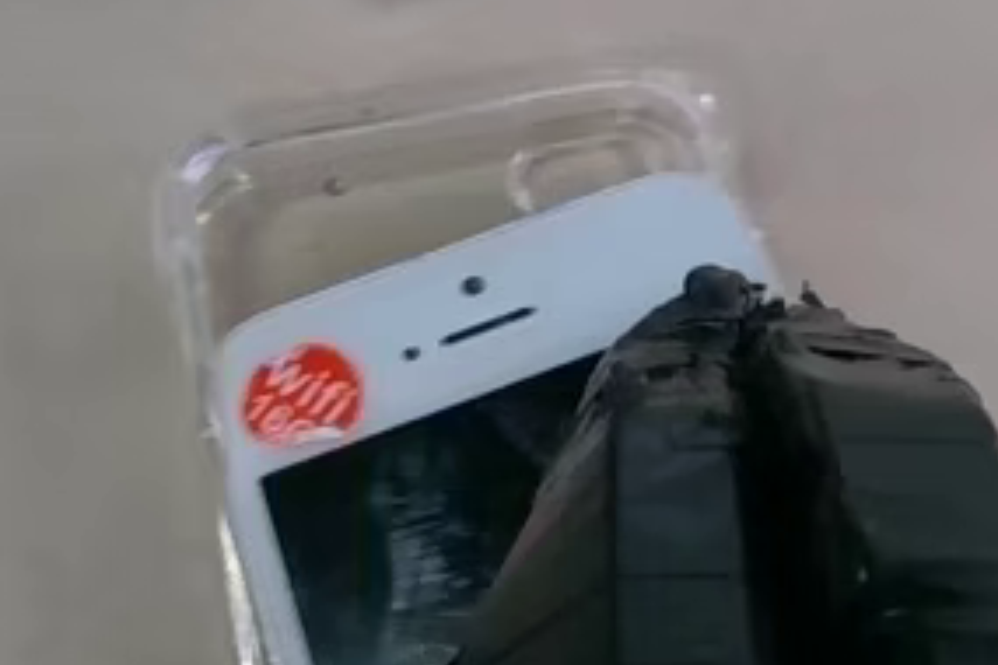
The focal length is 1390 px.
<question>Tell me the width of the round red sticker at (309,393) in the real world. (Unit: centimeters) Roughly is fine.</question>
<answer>Roughly 1 centimeter</answer>
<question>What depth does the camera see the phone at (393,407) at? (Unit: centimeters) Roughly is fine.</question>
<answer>Roughly 13 centimeters</answer>
